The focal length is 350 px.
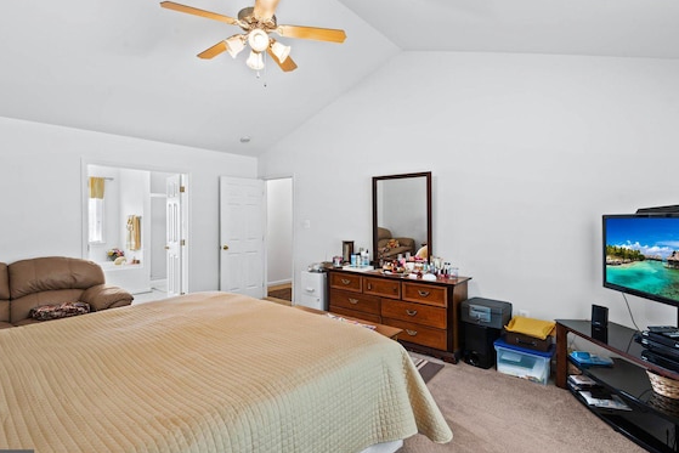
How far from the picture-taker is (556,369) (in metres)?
2.86

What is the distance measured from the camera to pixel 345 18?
11.2 feet

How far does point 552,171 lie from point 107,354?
3.60 metres

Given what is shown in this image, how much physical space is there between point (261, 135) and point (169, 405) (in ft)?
14.8

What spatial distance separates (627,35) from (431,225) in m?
2.22

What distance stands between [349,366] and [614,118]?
3.08m

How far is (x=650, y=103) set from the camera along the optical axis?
2.81 m

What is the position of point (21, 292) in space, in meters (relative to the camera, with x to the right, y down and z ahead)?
(-2.98, 0.61, 3.33)

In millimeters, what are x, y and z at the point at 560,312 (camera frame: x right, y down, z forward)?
(2014, 782, 3242)

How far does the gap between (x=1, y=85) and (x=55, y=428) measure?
11.4 ft

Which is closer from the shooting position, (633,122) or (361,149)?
(633,122)

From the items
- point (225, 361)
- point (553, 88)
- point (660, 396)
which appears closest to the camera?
point (225, 361)

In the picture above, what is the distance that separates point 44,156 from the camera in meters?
3.72

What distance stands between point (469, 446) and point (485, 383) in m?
0.92

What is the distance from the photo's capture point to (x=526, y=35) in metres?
2.91

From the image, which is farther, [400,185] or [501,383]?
[400,185]

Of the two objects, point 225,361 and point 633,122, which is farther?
point 633,122

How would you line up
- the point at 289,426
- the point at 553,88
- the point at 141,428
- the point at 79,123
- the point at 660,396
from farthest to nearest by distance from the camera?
the point at 79,123 > the point at 553,88 > the point at 660,396 > the point at 289,426 > the point at 141,428

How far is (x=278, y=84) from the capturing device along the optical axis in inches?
164

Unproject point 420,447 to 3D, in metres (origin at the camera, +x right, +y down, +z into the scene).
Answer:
(0.48, 1.29, 2.10)

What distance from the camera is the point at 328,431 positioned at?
1.39 metres

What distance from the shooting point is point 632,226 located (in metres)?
2.53

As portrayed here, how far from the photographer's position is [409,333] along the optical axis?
11.7 feet
